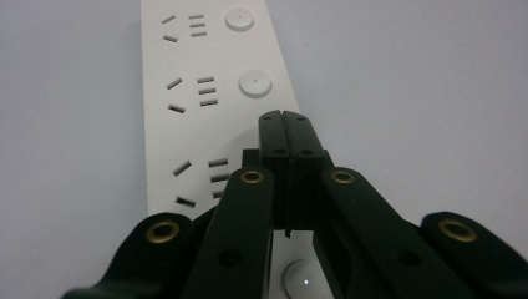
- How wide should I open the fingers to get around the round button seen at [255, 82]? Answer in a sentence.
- To grasp the round button seen at [255, 82], the gripper must open about 1.4 cm.
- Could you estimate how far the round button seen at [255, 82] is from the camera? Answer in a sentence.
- From where the picture was taken, the round button seen at [255, 82] is about 12.3 cm away.
